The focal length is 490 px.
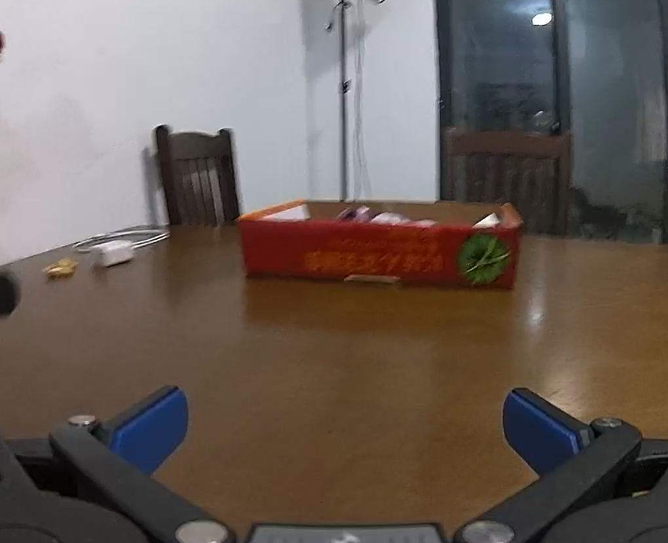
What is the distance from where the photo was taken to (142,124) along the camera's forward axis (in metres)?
1.085

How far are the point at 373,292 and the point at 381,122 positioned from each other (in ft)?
5.835

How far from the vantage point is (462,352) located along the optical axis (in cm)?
35.7

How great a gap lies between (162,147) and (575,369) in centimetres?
102.8

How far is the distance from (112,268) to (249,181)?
1.092 metres

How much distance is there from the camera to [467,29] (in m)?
2.043

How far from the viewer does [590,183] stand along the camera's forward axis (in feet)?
6.756

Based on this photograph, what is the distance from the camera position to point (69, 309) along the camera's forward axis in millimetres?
472

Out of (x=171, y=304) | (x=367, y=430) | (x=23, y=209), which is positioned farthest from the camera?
(x=23, y=209)

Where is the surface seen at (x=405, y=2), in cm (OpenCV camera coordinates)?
(31.8, -123.4, 197.9)

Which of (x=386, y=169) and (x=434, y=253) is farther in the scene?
(x=386, y=169)

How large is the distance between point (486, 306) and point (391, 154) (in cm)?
180.0

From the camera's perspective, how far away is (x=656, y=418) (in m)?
0.238

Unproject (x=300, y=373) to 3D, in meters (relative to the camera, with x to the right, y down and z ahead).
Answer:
(-0.023, 0.070, 0.331)

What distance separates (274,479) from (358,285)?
34.3cm

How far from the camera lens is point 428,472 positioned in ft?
0.711

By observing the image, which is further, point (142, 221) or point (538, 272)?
point (142, 221)

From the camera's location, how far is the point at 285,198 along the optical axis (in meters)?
2.029

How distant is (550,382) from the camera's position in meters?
0.298

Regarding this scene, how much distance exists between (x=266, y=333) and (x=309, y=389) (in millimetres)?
107

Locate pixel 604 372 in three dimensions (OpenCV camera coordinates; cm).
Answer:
(19.2, 7.2, 30.3)

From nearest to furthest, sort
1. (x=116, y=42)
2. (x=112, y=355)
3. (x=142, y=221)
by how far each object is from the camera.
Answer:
(x=112, y=355), (x=116, y=42), (x=142, y=221)

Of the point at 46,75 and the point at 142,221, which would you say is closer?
the point at 46,75
